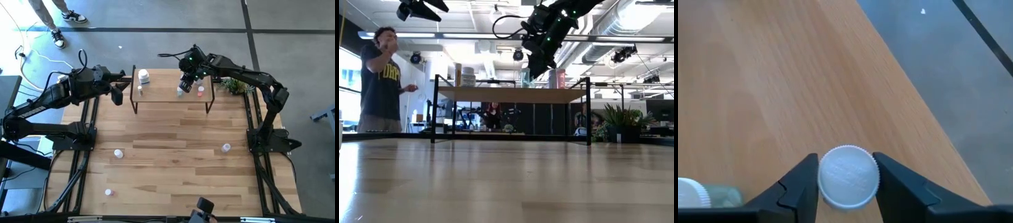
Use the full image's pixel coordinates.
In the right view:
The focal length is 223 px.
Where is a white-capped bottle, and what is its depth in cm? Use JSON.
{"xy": [848, 177], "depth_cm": 9.0}
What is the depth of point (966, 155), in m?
1.163
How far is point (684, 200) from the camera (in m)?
0.085
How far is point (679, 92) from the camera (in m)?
0.159
